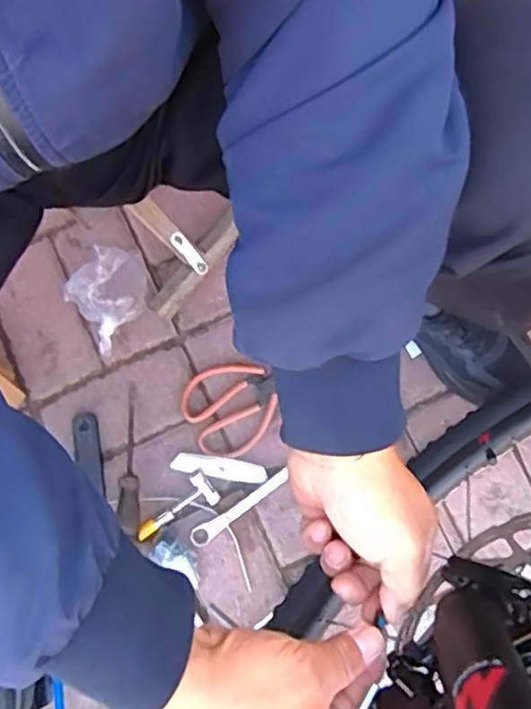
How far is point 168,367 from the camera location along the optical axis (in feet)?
2.689

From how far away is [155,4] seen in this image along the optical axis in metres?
0.231

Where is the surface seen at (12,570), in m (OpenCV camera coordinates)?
(-0.118, 0.101, 0.313)

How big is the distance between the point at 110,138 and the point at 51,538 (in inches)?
7.46

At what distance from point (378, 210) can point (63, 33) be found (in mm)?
149

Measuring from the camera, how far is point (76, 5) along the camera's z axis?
231 mm

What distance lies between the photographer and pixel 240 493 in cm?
77.8

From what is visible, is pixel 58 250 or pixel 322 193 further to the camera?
pixel 58 250

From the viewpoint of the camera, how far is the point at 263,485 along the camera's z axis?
0.776m

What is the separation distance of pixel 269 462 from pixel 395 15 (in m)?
0.567

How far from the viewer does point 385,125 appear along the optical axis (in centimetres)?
29.4

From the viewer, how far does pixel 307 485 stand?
0.401 meters

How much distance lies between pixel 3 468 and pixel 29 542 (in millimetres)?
38

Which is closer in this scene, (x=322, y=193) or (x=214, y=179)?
(x=322, y=193)

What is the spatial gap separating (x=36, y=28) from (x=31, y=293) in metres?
0.641

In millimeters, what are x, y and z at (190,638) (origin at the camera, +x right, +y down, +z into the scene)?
(-41, 155, 363)

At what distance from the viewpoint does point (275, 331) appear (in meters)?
0.345

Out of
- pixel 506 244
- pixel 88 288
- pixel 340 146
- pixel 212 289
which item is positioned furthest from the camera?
pixel 212 289

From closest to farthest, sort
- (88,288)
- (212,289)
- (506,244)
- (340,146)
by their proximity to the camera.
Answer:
1. (340,146)
2. (506,244)
3. (88,288)
4. (212,289)

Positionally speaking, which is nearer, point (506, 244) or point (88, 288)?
point (506, 244)

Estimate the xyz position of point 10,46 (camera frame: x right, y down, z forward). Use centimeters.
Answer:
(-9.3, -11.2, 24.3)

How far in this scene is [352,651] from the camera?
38.8 centimetres

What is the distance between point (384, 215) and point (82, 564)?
0.729 feet
